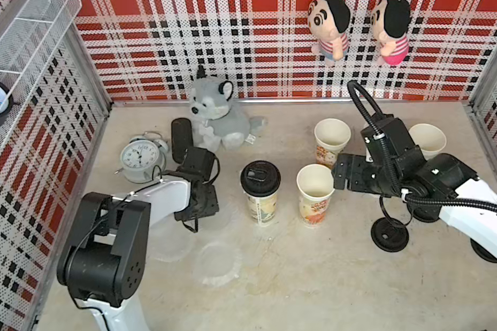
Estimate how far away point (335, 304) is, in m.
0.854
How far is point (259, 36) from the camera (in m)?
1.112
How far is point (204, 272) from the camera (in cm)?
89.7
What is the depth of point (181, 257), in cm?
91.7
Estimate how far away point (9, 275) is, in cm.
82.7
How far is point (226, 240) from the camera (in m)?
0.944
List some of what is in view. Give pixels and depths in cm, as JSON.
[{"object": "black glasses case", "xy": [181, 128], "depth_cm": 115.0}]
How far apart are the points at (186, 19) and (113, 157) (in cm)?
43.2
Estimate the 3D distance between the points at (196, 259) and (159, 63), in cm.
59.5
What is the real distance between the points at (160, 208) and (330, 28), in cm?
58.2
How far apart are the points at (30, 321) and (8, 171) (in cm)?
33.9
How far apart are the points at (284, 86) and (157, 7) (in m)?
0.456
